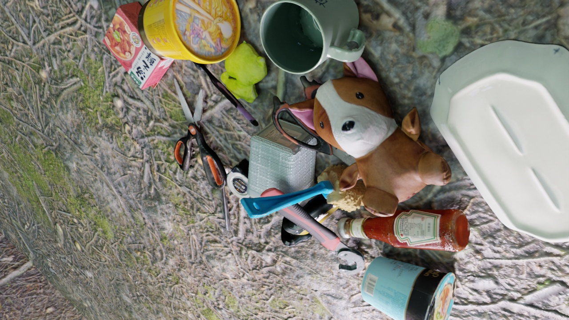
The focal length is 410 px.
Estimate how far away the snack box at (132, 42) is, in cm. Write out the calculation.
Edge pixels: (114, 14), (163, 76)
Physical size across the view ≈ 14.1 cm
Size in pixels = √((163 − 114)² + (76 − 14)²) = 79 px
Depth = focal length × physical size ÷ size in pixels = 410 × 14.1 ÷ 79 = 73.2 cm
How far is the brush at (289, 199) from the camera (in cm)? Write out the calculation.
Edge pixels: (241, 198), (364, 190)
Physical size across the view ≈ 16.6 cm
Size in pixels = √((364 − 241)² + (198 − 190)²) = 123 px
Depth = focal length × physical size ÷ size in pixels = 410 × 16.6 ÷ 123 = 55.3 cm
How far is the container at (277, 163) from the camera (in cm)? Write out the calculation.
Edge pixels: (281, 119), (282, 191)
Physical size across the view ≈ 11.4 cm
Size in pixels = √((282 − 281)² + (191 − 119)²) = 72 px
Depth = focal length × physical size ÷ size in pixels = 410 × 11.4 ÷ 72 = 64.9 cm
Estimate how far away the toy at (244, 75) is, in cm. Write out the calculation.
Edge pixels: (264, 57), (232, 93)
Physical size across the view ≈ 7.5 cm
Size in pixels = √((264 − 232)² + (93 − 57)²) = 48 px
Depth = focal length × physical size ÷ size in pixels = 410 × 7.5 ÷ 48 = 64.1 cm
